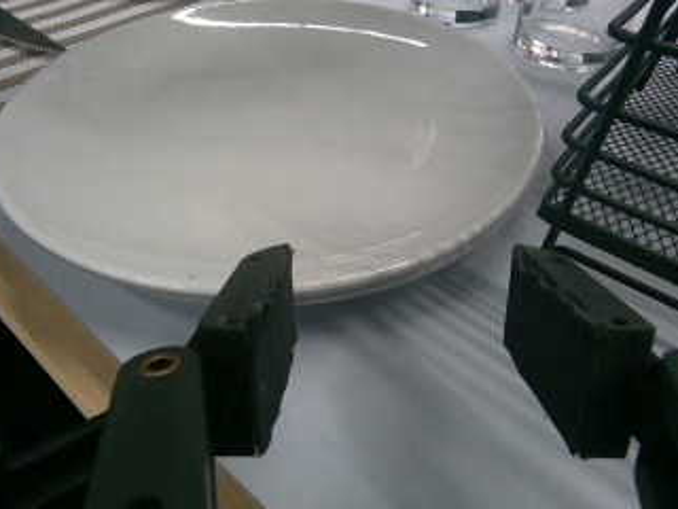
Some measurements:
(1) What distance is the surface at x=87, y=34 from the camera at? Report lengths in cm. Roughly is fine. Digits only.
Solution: 27
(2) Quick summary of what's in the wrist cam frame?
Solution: An open dark gripper faces a large white plate on a pale table surface, with a black wire rack, clear glasses and a striped cloth around it.
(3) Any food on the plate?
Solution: No, it's empty.
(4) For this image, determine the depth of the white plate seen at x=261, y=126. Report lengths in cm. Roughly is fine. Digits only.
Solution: 20
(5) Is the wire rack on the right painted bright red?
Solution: No, the rack is dark, close to black.
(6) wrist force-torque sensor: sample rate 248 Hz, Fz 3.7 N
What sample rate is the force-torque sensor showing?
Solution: It's showing 248 Hz.
